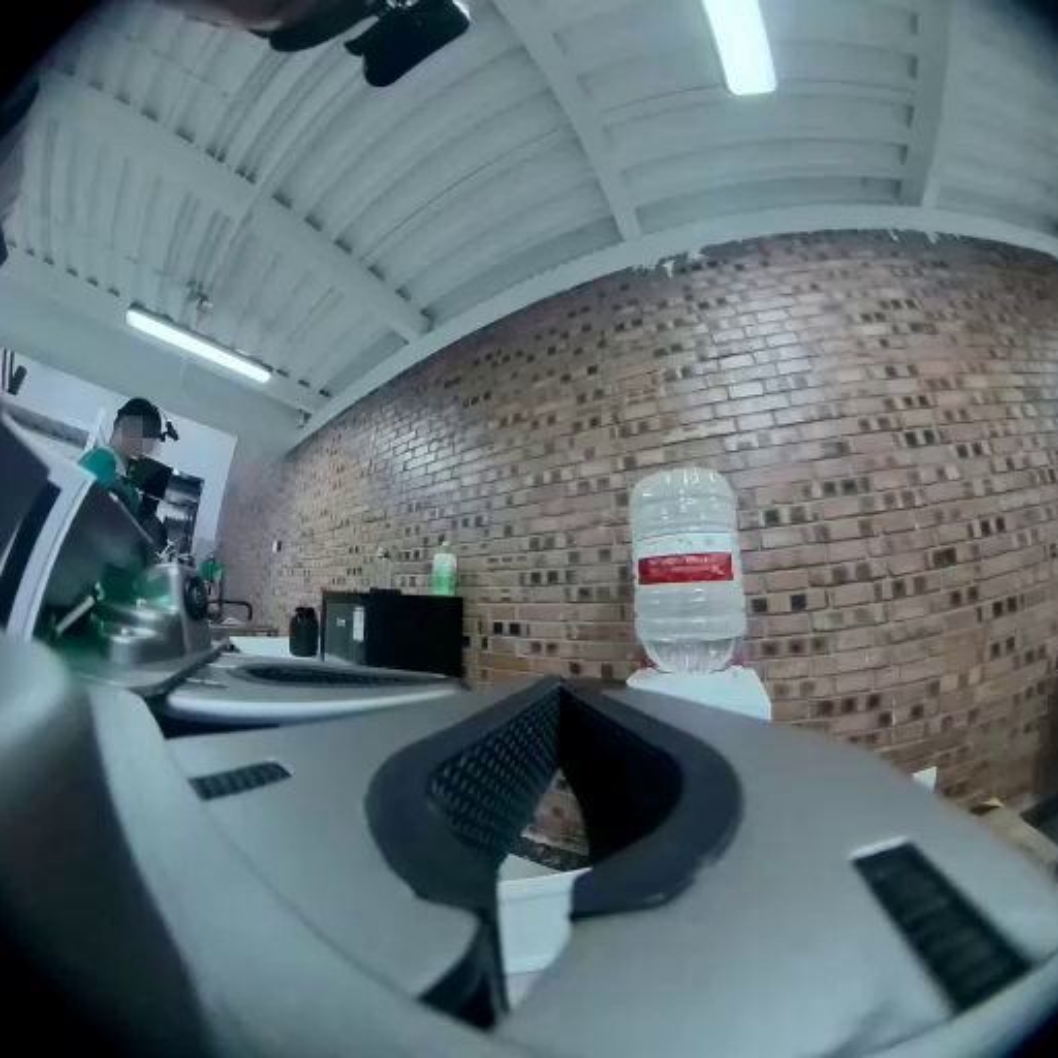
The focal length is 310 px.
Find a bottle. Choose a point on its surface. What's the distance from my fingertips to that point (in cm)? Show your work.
Where the fingertips would meet: pixel (542, 666), depth ≈ 10.7 cm
Bottle: pixel (685, 569), depth ≈ 57.6 cm
Forward = object depth − fingertip depth = 57.6 − 10.7 = 46.9 cm
Right of the fingertips ≈ 24.6 cm
Down from the fingertips ≈ 4.3 cm
Straight-line distance = √(forward² + right² + down²) = √(46.9² + 24.6² + 4.3²) = 53.1 cm
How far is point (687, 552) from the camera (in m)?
0.582
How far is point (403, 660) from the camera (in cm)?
88.7
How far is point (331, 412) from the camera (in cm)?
220.9
